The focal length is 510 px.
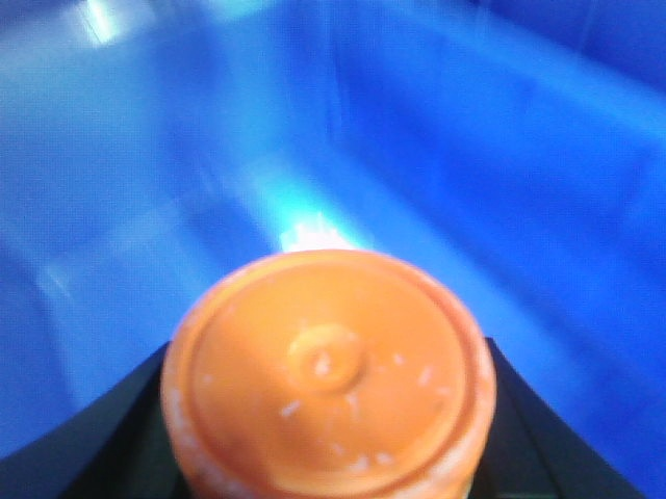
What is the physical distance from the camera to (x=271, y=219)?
0.409 metres

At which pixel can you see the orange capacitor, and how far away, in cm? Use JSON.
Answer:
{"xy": [328, 374], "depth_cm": 7.8}

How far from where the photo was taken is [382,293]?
0.089m

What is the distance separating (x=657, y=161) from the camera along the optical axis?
0.711 feet

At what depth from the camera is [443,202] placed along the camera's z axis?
1.272 ft

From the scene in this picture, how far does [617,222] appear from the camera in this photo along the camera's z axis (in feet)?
0.852

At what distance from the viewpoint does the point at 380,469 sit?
6.8cm

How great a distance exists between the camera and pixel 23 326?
1.120 ft

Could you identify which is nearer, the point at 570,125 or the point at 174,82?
the point at 570,125

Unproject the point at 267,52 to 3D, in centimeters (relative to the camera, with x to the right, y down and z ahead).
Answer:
(-3.9, -13.0, 38.5)

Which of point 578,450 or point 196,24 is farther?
point 196,24

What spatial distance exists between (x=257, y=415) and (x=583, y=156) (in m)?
0.246

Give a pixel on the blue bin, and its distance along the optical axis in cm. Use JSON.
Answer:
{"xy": [468, 157], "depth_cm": 34.0}

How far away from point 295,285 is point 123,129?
30.9 centimetres

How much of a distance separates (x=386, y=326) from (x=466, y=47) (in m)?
0.254

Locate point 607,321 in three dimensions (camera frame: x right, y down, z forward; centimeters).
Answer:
(16.5, 5.5, 29.7)

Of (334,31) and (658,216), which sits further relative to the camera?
(334,31)

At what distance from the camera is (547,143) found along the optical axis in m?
0.280

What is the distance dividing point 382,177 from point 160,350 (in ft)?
1.130
